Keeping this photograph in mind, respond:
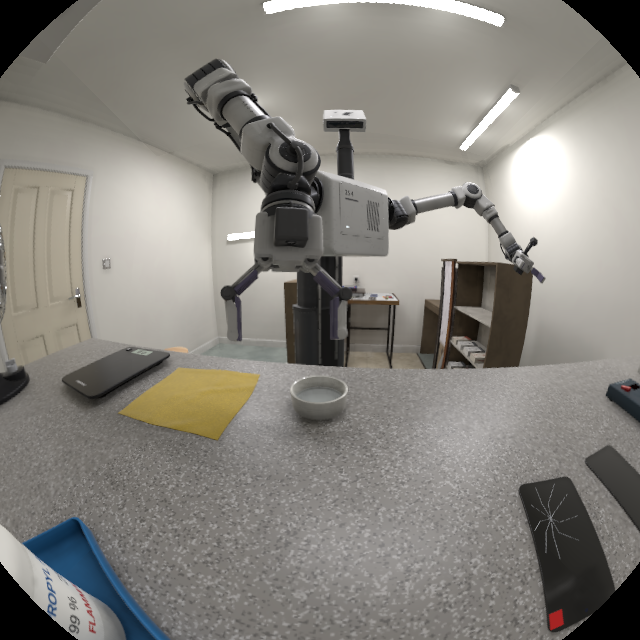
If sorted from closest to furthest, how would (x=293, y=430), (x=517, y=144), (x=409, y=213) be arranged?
1. (x=293, y=430)
2. (x=409, y=213)
3. (x=517, y=144)

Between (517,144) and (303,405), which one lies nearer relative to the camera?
(303,405)

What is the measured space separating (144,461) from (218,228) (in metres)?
3.365

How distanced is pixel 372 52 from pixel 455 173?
205.2 cm

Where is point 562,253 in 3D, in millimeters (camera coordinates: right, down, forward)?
(1896, -520, 1155)

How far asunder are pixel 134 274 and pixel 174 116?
1.494 metres

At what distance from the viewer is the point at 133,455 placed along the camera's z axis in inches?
7.18

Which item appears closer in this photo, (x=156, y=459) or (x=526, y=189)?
(x=156, y=459)

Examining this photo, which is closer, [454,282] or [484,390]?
[484,390]

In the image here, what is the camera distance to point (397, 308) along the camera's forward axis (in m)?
2.839

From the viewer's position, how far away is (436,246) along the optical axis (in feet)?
8.472

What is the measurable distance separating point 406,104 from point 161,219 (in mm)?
2598

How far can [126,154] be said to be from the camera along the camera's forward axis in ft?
4.419

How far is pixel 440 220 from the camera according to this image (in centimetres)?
249.7

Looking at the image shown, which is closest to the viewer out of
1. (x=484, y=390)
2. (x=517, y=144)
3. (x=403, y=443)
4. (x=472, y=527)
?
(x=472, y=527)

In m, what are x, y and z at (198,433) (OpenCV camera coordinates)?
(-0.144, 0.135, 0.241)

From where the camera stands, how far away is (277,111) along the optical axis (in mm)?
1518

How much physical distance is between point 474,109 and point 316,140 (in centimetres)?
164.4

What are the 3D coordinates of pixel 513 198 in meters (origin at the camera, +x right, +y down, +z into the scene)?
(2.012, -1.263, 1.718)

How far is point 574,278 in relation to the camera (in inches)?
41.23

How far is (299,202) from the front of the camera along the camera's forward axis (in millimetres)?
236

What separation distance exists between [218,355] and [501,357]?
295.6 centimetres

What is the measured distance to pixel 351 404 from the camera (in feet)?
1.041
